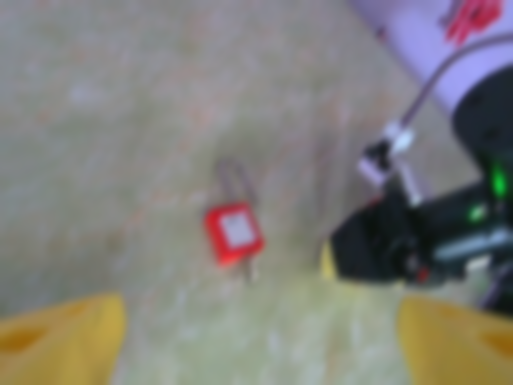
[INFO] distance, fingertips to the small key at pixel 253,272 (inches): 6.7
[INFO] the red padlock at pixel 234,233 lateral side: left
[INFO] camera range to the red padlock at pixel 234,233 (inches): 10.7
